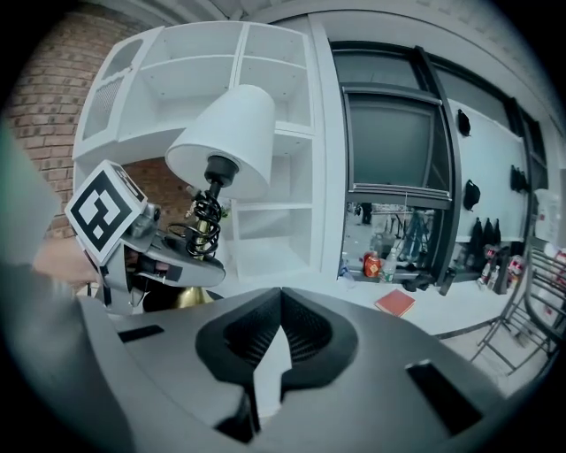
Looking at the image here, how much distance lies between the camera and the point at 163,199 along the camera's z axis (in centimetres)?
75.1

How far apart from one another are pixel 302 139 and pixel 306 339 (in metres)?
0.509

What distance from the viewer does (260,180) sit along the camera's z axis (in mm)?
176

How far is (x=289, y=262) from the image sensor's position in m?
0.550

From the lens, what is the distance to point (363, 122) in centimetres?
74.6

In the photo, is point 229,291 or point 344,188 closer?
point 229,291

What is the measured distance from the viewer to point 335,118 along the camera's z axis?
554mm

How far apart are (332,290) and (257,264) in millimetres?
297

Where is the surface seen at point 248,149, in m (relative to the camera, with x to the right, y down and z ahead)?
(-0.041, -0.085, 0.137)

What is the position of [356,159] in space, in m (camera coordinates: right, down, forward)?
(0.500, -0.447, 0.800)

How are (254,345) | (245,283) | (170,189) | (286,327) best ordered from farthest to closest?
(170,189) → (245,283) → (286,327) → (254,345)

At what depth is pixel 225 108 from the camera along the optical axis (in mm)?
120

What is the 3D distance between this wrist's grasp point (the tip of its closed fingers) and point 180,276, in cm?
9.9

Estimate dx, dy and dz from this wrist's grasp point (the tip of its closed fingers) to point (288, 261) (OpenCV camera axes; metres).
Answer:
(0.027, 0.104, 0.452)

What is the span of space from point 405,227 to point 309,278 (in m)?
0.998

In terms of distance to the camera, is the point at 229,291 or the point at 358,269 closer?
the point at 229,291

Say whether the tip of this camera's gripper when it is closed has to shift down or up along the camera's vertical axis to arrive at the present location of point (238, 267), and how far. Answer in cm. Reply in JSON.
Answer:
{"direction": "down", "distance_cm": 8.9}

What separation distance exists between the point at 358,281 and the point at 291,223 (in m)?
0.760

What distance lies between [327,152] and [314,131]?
22.3 centimetres

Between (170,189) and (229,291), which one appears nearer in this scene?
(229,291)

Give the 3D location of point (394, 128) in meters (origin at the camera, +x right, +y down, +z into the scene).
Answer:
(0.832, -0.722, 0.699)

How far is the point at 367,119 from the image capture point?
73.7cm

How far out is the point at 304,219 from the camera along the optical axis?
1.728 ft

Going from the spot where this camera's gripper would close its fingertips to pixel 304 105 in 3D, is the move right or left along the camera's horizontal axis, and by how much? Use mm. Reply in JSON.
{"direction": "right", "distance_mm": 87}

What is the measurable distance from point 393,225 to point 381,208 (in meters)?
0.179

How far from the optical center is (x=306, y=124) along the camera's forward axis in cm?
42.7

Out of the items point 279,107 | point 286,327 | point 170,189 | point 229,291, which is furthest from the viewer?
point 170,189
